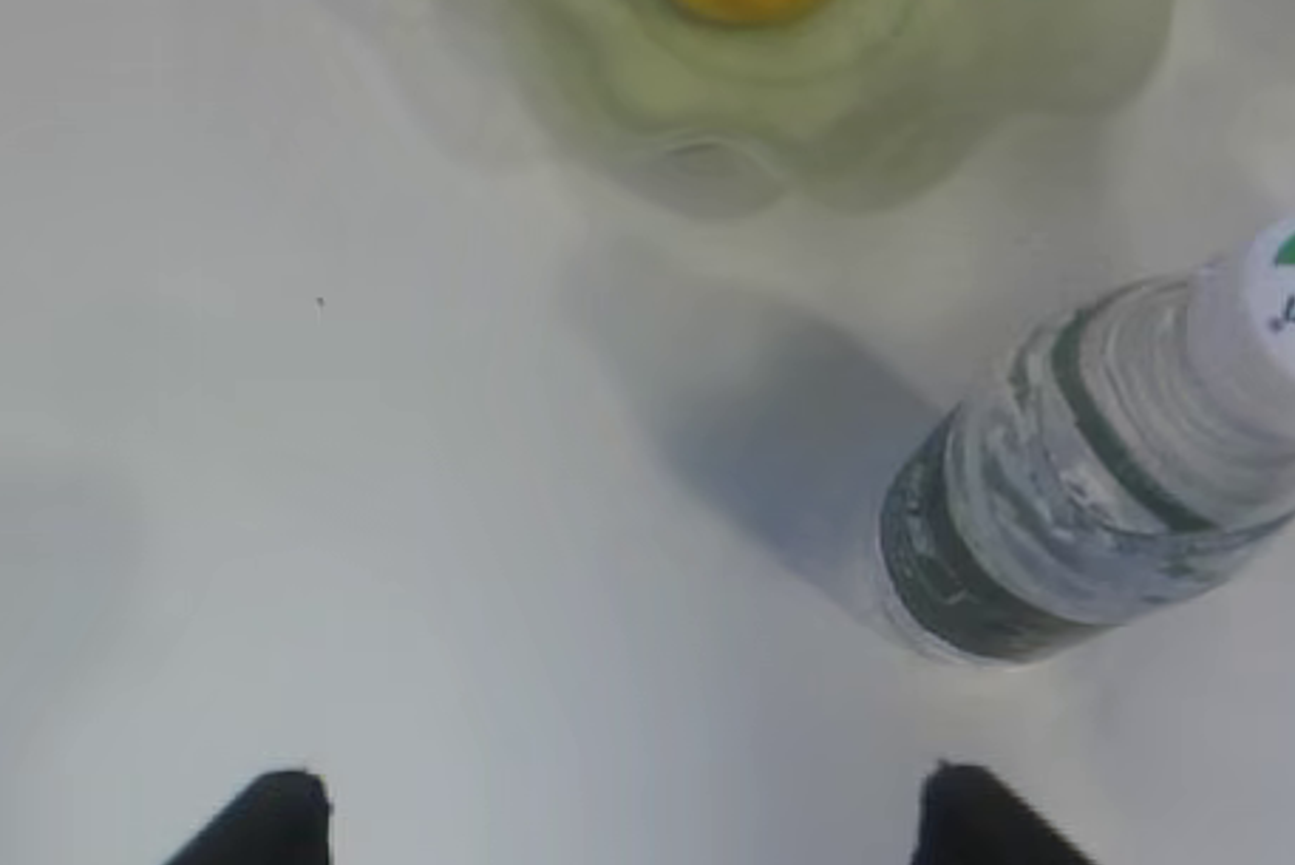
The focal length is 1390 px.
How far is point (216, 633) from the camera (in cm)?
35.4
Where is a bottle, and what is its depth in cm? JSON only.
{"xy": [1160, 426], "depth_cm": 22.8}
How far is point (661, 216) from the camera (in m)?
0.392
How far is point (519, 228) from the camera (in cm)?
38.8
